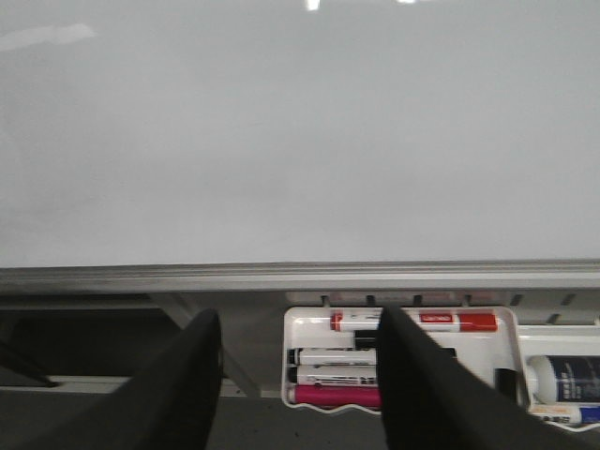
To face the marker at pixel x=320, y=396 head-on, the hand should translate 16 mm to the right and 208 mm down.
The gripper's remaining advance to be level with the marker at pixel x=320, y=396 is 212 mm.
